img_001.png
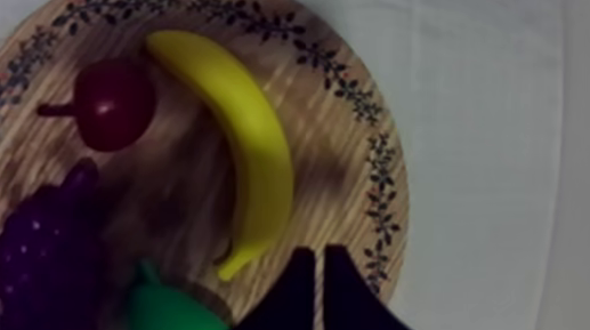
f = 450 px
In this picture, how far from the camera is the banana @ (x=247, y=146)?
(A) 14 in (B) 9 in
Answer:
(B)
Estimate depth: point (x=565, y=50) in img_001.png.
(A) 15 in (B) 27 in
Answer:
(A)
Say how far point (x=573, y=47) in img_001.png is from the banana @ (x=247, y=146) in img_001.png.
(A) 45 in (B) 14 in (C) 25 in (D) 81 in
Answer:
(B)
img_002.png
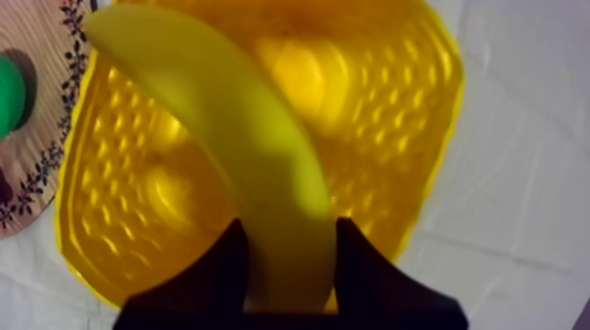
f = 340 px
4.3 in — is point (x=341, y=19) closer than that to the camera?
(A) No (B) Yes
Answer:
(A)
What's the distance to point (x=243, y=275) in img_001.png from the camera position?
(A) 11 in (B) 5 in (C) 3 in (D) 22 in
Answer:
(A)
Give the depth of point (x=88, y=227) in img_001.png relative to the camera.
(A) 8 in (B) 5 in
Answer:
(A)
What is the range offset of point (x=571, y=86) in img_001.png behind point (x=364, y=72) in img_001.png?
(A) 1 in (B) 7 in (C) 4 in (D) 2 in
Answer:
(C)
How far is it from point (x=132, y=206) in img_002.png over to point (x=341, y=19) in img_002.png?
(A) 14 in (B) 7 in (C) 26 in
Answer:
(B)
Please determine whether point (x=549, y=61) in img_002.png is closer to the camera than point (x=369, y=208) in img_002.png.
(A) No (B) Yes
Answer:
(A)
